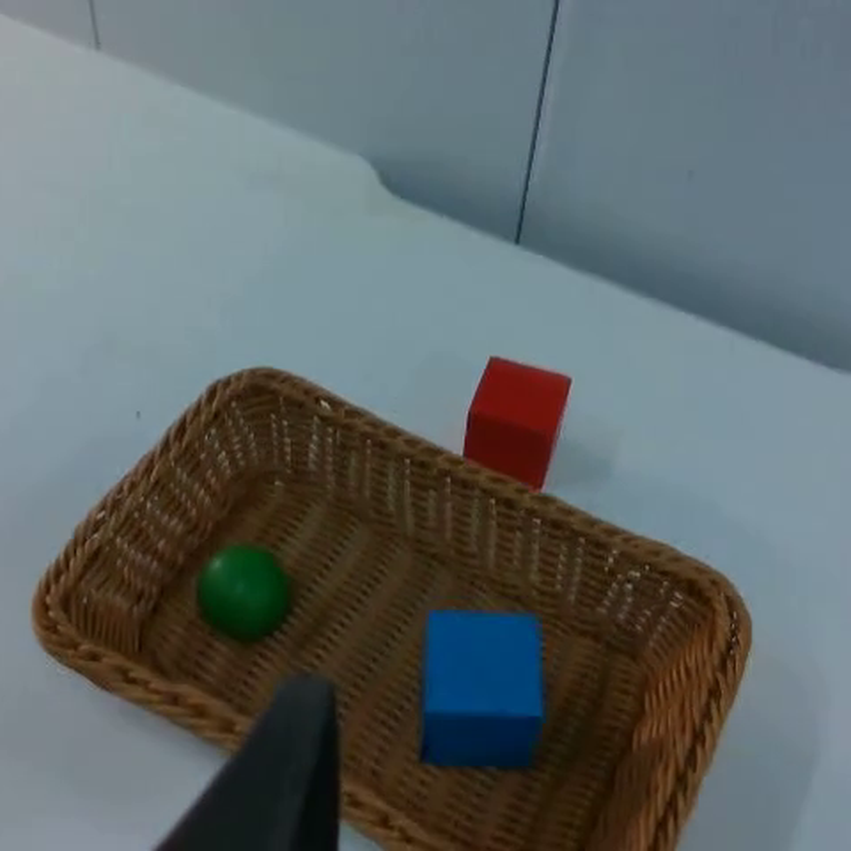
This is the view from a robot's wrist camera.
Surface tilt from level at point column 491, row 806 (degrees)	3
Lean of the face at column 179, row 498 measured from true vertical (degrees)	21
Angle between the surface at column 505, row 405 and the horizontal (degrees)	2
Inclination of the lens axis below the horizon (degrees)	48
